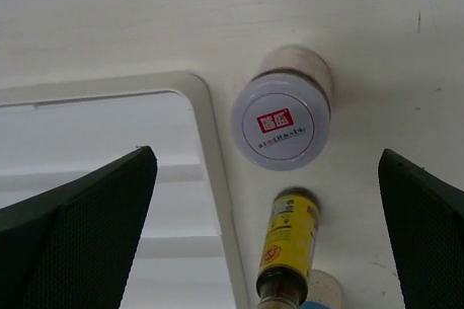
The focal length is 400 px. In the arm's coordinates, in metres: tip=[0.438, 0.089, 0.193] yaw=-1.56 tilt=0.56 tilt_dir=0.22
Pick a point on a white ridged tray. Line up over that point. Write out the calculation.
White ridged tray: pixel (29, 139)
Going straight down, the gripper lands at: (292, 91)
Error right in the picture ≈ -0.258 m
Error up in the picture ≈ -0.085 m
Picture right, in the arm's axes = (cos(yaw), sin(yaw)) = (cos(-1.56), sin(-1.56)) = (0.011, -1.000)
Picture up, in the arm's axes = (-sin(yaw), cos(yaw)) = (1.000, 0.011)
Move = error right × picture right + error up × picture up = -0.258 × (0.011, -1.000) + (-0.085) × (1.000, 0.011) = (-0.088, 0.257) m
New position = tip + move = (0.438, 0.089) + (-0.088, 0.257) = (0.350, 0.346) m
Distance to move = √((-0.088)² + 0.257²) = 0.272 m
Already lined up (within 0.02 m)? 0.272 ≥ 0.02, so no
